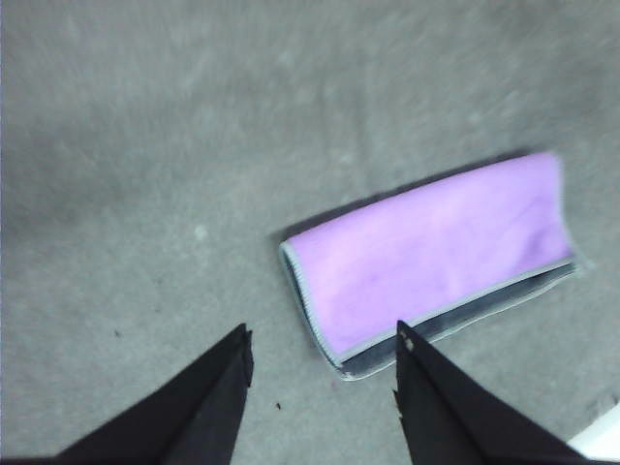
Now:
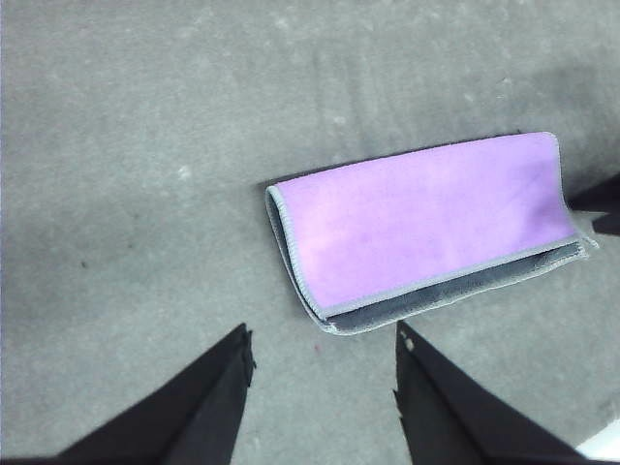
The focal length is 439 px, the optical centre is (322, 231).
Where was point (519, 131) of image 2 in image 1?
[522, 149]
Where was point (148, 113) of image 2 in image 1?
[160, 175]
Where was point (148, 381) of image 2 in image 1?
hidden
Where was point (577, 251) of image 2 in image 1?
[573, 269]
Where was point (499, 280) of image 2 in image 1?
[499, 304]
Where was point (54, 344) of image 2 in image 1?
[100, 408]
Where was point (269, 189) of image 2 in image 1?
[283, 246]
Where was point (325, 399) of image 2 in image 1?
[342, 427]
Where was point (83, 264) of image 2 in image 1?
[117, 333]
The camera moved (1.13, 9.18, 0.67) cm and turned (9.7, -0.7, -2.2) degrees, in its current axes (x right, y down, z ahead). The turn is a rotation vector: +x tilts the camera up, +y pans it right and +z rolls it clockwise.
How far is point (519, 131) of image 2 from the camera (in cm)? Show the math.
In image 1: (522, 149)
Lens distortion: small
Without the rotation = (522, 149) rotated by (-9.7, 0.7, 2.2) degrees = (527, 232)
Disparity in y = 232 - 131 = 101 px
Pixels from centre = 232 - 231 = 1 px
Depth = (focal length · move down - pixels from centre · move ahead) / disparity = (439 · 9.18 - 1 · 0.67) / 101 = (4030.02 - 0.67) / 101 = 4029.35 / 101 = 39.9 cm
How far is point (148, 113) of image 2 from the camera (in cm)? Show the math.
In image 1: (160, 175)
Lens distortion: small
Without the rotation = (160, 175) rotated by (-9.7, 0.7, 2.2) degrees = (168, 244)
Disparity in y = 244 - 113 = 131 px
Pixels from centre = 244 - 231 = 13 px
Depth = (focal length · move down - pixels from centre · move ahead) / disparity = (439 · 9.18 - 13 · 0.67) / 131 = (4030.02 - 8.71) / 131 = 4021.31 / 131 = 30.7 cm
